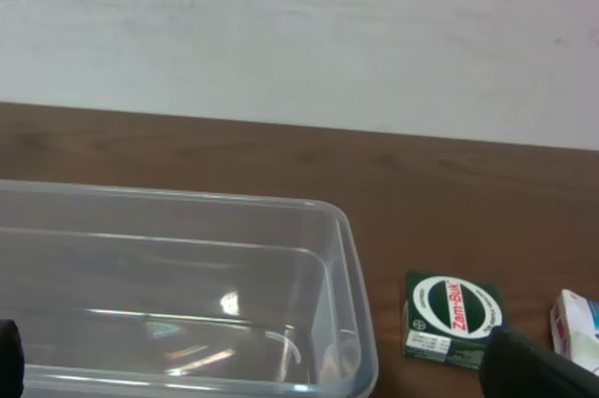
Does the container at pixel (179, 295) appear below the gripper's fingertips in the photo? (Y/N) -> N.
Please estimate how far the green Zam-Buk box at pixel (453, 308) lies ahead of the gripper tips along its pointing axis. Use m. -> 0.172m.
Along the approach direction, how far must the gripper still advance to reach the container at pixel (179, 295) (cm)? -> Approximately 18.0cm.
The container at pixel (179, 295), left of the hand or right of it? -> Should be left.
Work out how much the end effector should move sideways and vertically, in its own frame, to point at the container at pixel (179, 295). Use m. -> Aligning the claw with the container at pixel (179, 295) in the end effector's frame takes 0.048m to the left and 0.120m down.
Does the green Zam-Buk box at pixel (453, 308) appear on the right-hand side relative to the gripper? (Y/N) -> Y
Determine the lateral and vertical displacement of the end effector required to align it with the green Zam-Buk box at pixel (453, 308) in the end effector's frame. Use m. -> Move the gripper 0.131m to the right and 0.124m down.
